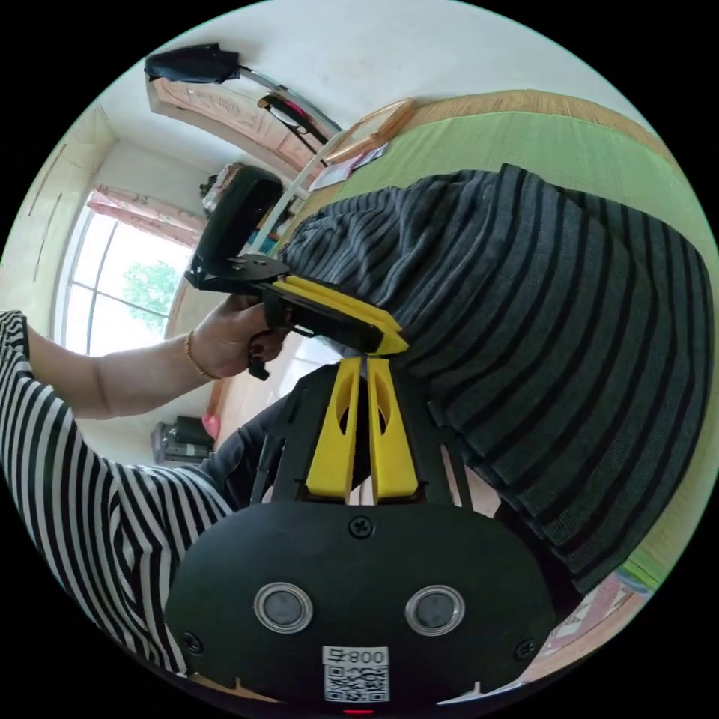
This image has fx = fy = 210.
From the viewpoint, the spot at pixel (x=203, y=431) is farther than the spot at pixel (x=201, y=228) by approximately 112.1 cm.
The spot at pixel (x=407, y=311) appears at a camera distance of 35.5 cm.
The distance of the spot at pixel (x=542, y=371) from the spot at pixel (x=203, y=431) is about 539.2 cm.
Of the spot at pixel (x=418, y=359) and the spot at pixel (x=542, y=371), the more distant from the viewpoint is the spot at pixel (x=418, y=359).
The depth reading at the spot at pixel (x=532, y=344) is 21.5 cm.
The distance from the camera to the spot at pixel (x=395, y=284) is 38.5 cm.
